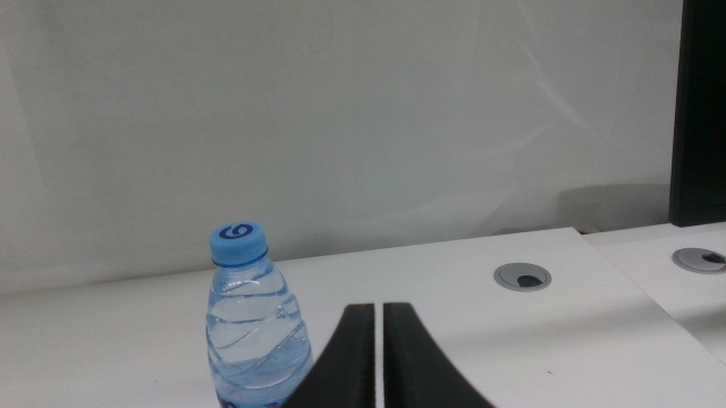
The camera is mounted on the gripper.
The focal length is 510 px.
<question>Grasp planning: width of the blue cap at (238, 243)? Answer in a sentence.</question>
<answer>I'd say 2.9 cm.</answer>
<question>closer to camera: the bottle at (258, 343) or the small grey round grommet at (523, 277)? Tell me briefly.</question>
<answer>Looks like the bottle.</answer>
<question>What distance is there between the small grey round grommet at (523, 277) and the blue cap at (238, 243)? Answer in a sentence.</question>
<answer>That's roughly 35.4 cm.</answer>
